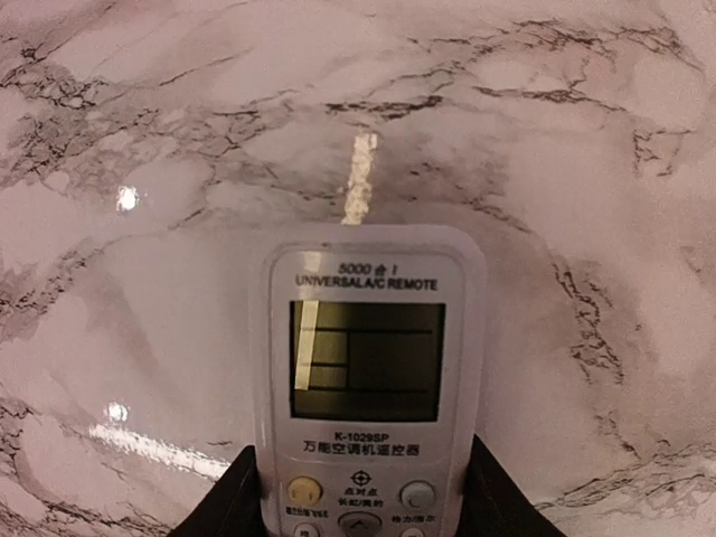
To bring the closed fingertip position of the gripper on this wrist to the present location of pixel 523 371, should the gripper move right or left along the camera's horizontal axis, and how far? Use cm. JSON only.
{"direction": "right", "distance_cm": 4.4}

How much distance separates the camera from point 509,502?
61 mm

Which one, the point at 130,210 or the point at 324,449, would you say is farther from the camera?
the point at 130,210

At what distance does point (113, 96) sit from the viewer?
10.4 centimetres

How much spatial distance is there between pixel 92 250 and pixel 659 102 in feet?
0.613

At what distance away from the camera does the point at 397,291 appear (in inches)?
2.92

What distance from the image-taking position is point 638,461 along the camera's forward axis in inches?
3.53

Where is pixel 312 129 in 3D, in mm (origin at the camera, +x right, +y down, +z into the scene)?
(-10, -36, 97)

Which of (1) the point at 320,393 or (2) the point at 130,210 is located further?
(2) the point at 130,210

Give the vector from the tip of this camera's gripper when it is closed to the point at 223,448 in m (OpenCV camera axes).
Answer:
(-0.040, 0.004, 0.010)

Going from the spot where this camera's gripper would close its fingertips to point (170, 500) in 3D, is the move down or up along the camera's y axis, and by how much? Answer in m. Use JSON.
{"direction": "down", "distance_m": 0.030}

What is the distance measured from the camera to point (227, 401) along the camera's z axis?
10.3cm

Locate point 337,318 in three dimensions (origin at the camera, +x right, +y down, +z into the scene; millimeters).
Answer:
(-2, 10, 75)

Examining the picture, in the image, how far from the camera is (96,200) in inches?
4.15

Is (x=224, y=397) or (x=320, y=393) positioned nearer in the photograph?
(x=320, y=393)

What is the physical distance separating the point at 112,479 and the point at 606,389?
0.170 metres

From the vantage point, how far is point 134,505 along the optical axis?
0.358 feet

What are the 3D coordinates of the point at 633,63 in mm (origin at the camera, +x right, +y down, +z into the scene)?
(89, -63, 86)

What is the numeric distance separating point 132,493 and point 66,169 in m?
0.119

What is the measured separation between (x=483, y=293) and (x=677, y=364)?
81mm

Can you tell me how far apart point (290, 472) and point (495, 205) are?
8.0 cm

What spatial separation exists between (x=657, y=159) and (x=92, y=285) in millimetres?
181

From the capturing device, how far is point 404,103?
94 millimetres

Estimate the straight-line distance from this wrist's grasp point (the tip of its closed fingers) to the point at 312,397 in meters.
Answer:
0.032

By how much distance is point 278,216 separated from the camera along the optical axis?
99 mm
